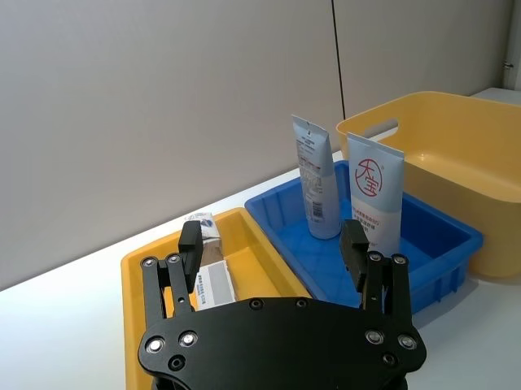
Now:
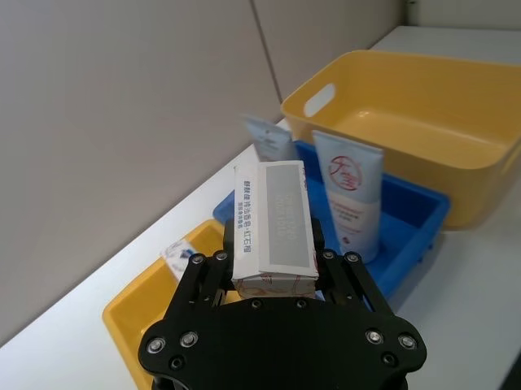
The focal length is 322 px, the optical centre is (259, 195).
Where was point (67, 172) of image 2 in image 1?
[140, 138]
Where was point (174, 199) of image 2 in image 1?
[222, 193]
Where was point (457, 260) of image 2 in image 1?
[483, 310]
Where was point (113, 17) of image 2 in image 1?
[211, 23]
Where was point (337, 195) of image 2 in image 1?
[359, 201]
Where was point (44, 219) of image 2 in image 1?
[110, 172]
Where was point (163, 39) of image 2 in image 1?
[248, 49]
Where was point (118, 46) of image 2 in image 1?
[209, 47]
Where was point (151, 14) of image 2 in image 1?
[244, 27]
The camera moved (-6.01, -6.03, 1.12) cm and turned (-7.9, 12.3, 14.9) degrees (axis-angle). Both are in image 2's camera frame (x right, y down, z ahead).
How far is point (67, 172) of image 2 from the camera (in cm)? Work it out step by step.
In image 1: (140, 138)
Lens distortion: small
With the camera's turn undone = (140, 138) rotated by (7.9, -12.3, -14.9) degrees = (29, 129)
Shift in y = 129 - 172 = -43 px
Pixels from centre = 129 - 195 = -66 px
Depth = (focal length * move down - pixels from centre * move ahead) / shift = (322 * (-6.03) - (-66) * 1.12) / (-43) = (-1941.66 - (-73.92)) / (-43) = -1867.74 / (-43) = 43.4 cm
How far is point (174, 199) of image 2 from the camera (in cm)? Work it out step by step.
In image 1: (222, 193)
Lens distortion: small
With the camera's turn undone = (222, 193) rotated by (7.9, -12.3, -14.9) degrees = (144, 167)
Shift in y = 167 - 199 = -32 px
Pixels from centre = 167 - 195 = -28 px
Depth = (focal length * move down - pixels from centre * move ahead) / shift = (322 * (-6.03) - (-28) * 1.12) / (-32) = (-1941.66 - (-31.36)) / (-32) = -1910.3 / (-32) = 59.7 cm
